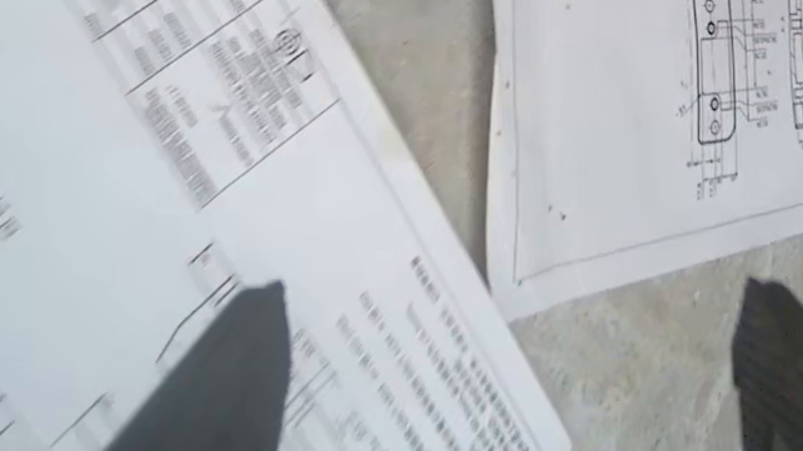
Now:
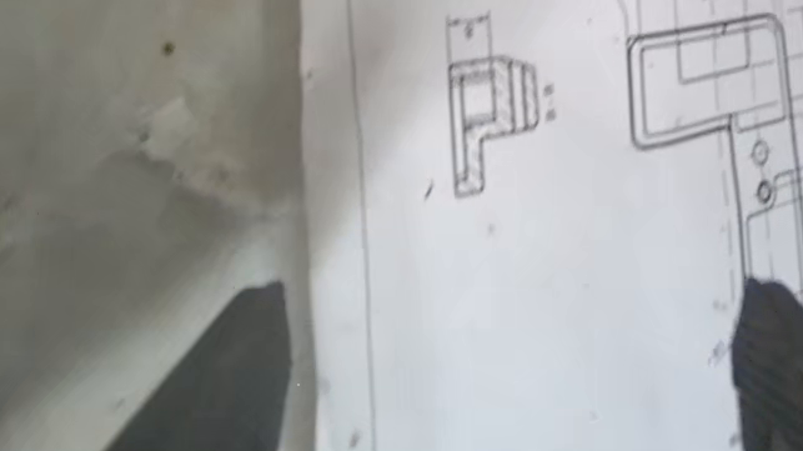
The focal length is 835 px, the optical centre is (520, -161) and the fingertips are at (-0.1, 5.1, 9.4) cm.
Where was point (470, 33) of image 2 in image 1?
out of view
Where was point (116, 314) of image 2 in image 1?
[404, 1]
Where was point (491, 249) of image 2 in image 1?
[568, 16]
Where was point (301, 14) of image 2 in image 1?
out of view
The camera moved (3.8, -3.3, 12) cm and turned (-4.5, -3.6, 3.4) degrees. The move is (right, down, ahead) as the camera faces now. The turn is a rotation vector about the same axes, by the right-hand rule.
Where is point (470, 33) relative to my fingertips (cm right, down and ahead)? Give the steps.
In image 1: out of view, so can't triangulate
Estimated depth ≈ 14.0 cm
Right of the camera ≈ -0.8 cm
Down from the camera ≈ 3.0 cm
From the fingertips = (right, down, depth) - fingertips = (-0.8, 3.0, 14.0) - (-0.1, 5.1, 9.4) = (-0.7, -2.1, 4.6) cm
Would closing now pinch that exact spot? no
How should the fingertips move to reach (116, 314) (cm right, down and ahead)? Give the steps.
In image 1: (404, 1)
Lens distortion: small
Without the rotation = (404, 1) rotated by (4.5, 3.6, -3.4) degrees = (466, -62)
Parallax in y = -62 - 314 = -376 px
Pixels from centre = -62 - (-161) = 99 px
Depth = (focal length * move down - pixels from centre * move ahead) / parallax = (835 * (-3.3) - 99 * 12) / (-376) = (-2755.5 - 1188) / (-376) = -3943.5 / (-376) = 10.5 cm
Right of the camera ≈ -5.1 cm
Down from the camera ≈ 5.6 cm
From the fingertips = (right, down, depth) - fingertips = (-5.1, 5.6, 10.5) - (-0.1, 5.1, 9.4) = (-5.0, 0.5, 1.1) cm
Would closing now pinch that exact spot? maybe
